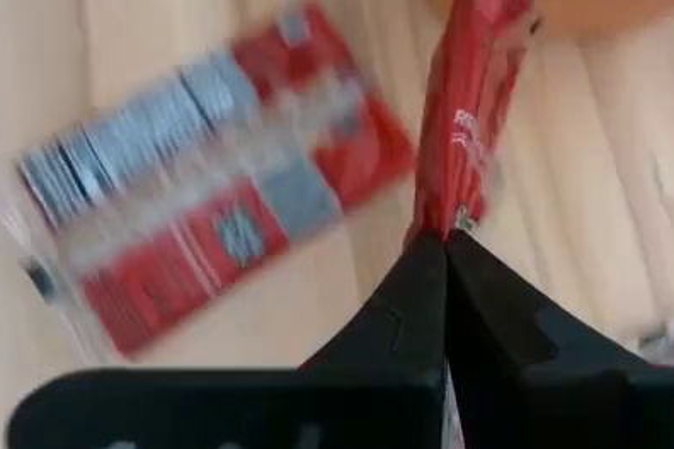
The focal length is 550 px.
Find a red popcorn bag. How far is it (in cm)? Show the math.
Pixel: (169, 193)
Opposite edges: (36, 281), (358, 72)
Size in pixels = √((358 - 36)² + (281 - 72)²) = 384 px
Physical size ≈ 18.4 cm
Distance from the camera = focal length · physical size / size in pixels = 550 · 18.4 / 384 = 26.4 cm
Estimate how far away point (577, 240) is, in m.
0.285
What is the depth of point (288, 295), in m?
0.266
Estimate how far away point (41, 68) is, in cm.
27.5
